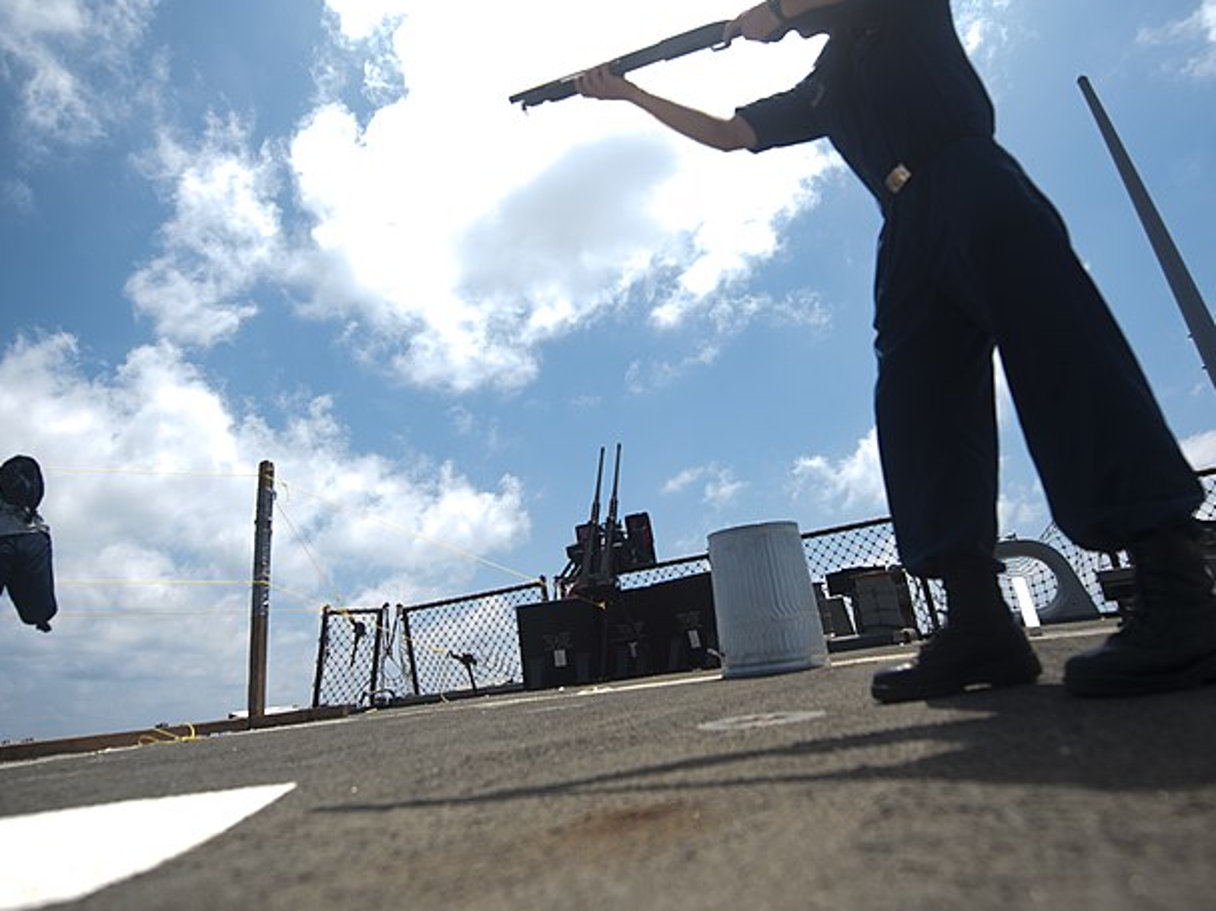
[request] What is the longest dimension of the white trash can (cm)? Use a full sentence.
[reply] The estimate for the length of the white trash can is 55 cm.
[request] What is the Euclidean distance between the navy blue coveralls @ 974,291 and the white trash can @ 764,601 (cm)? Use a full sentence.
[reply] The direct distance between the navy blue coveralls @ 974,291 and the white trash can @ 764,601 works out to 206 cm.
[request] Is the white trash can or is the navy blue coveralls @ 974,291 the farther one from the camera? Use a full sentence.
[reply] For the white trash can versus the navy blue coveralls @ 974,291, the deeper object is the white trash can.
